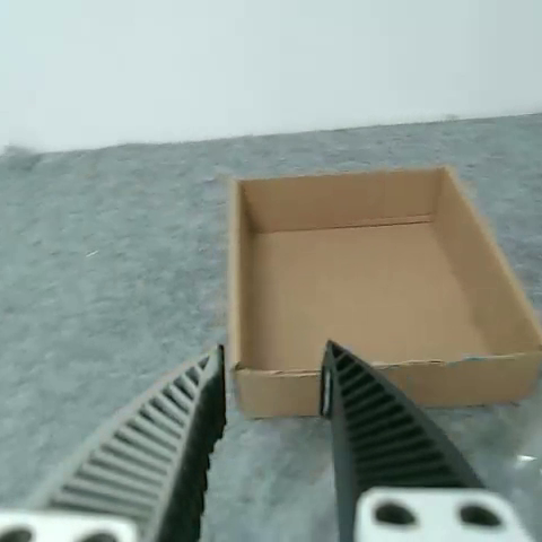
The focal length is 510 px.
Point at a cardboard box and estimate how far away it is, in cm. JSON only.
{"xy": [378, 262], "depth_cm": 38.6}
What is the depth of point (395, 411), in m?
0.100
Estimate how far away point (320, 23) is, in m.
0.478
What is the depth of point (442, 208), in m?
0.391
